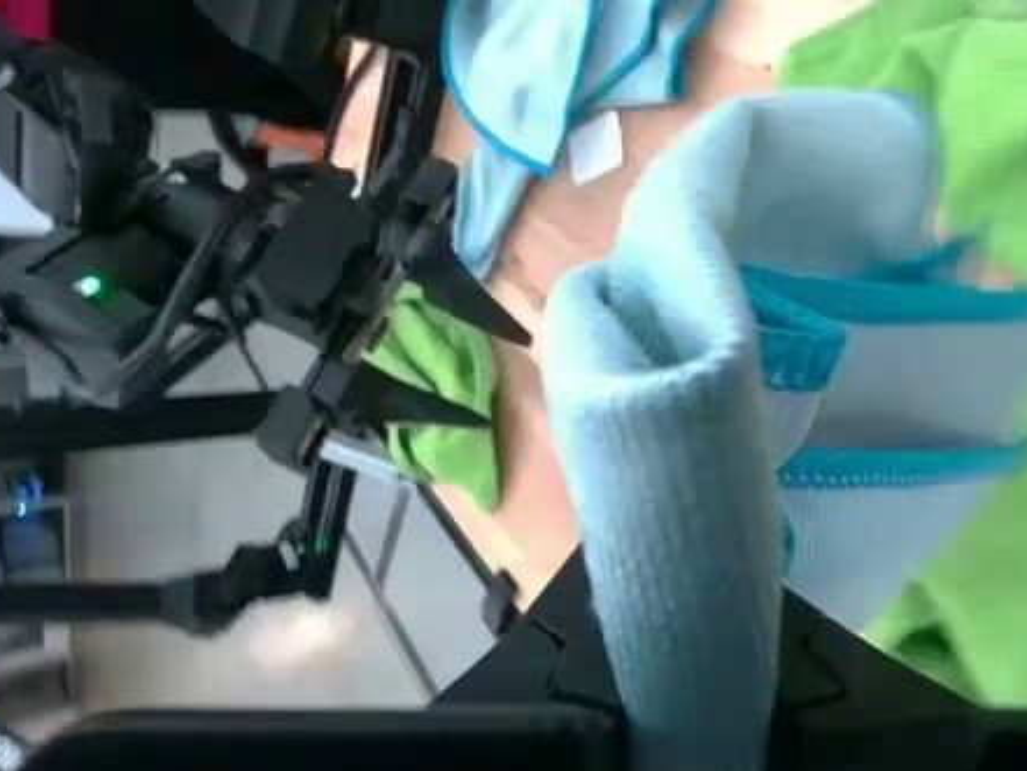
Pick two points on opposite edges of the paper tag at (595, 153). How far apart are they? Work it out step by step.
True size: about 3.6 cm
Opposite edges: (592, 118), (598, 176)
Size in pixels = sqrt((598 - 592)^2 + (176 - 118)^2) = 58 px
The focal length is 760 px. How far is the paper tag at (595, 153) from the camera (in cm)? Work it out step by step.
Distance from the camera = focal length * true size / size in pixels = 760 * 3.6 / 58 = 47.2 cm
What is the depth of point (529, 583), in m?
0.588
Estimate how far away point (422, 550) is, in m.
2.473
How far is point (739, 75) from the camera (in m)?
0.401
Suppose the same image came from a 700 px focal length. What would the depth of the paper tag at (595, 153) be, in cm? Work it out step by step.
Distance from the camera = focal length * true size / size in pixels = 700 * 3.6 / 58 = 43.4 cm
